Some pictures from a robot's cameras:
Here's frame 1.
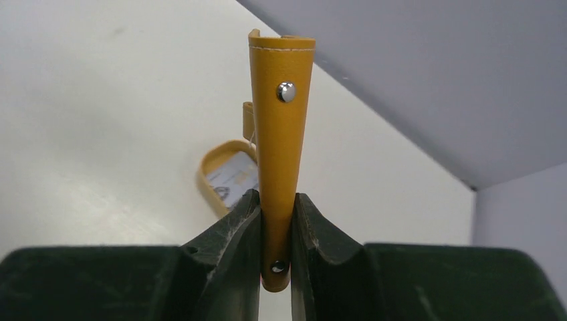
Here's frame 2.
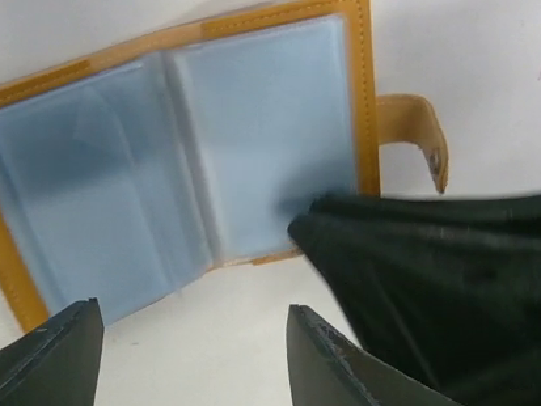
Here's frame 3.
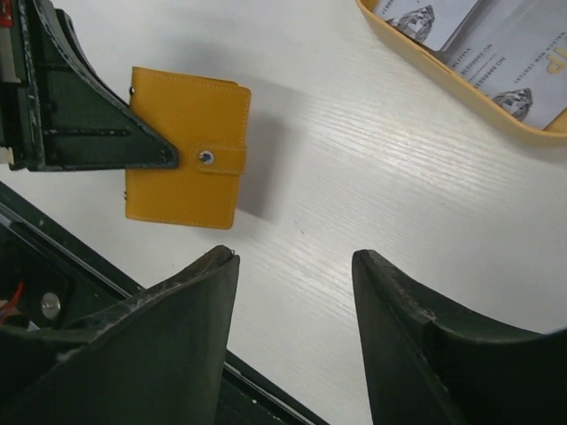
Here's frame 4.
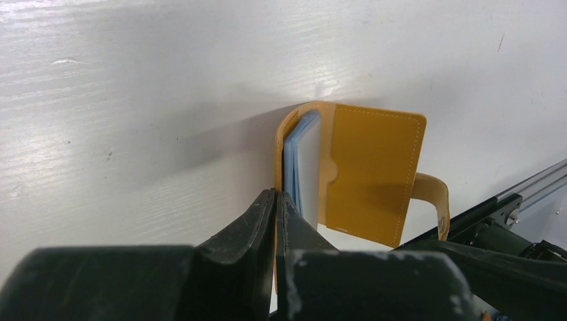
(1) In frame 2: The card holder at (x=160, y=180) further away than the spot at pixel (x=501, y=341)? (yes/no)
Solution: yes
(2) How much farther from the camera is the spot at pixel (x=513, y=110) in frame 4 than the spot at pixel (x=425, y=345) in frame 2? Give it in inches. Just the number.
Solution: 5.9
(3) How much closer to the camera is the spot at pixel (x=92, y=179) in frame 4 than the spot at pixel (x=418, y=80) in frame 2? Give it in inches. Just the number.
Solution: 4.8
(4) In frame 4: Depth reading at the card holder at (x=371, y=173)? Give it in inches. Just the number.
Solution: 8.2
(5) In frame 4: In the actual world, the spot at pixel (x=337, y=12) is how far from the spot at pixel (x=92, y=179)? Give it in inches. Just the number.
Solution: 7.1
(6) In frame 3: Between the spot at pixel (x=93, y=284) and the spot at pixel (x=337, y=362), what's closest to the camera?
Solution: spot at pixel (x=337, y=362)
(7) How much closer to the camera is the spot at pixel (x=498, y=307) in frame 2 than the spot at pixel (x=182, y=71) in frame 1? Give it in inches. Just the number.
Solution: 14.1
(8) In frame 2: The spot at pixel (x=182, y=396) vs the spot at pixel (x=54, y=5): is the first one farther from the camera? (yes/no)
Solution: yes
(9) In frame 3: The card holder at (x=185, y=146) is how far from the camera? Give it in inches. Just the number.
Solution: 10.4
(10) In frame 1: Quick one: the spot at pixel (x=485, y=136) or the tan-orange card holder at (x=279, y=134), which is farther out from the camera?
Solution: spot at pixel (x=485, y=136)
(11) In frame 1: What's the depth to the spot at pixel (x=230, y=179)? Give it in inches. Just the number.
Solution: 17.5
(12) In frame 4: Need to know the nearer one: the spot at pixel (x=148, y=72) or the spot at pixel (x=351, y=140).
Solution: spot at pixel (x=148, y=72)
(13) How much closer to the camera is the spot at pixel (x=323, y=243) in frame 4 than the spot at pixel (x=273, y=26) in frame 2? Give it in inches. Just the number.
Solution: 5.5
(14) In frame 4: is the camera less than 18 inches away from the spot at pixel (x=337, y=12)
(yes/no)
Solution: yes
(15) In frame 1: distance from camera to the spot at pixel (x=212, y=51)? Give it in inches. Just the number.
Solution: 22.2
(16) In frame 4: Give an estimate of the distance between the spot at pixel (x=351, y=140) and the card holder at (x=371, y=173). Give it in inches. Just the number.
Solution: 1.1
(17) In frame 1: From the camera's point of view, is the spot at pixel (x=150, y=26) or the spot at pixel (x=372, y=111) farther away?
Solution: spot at pixel (x=372, y=111)
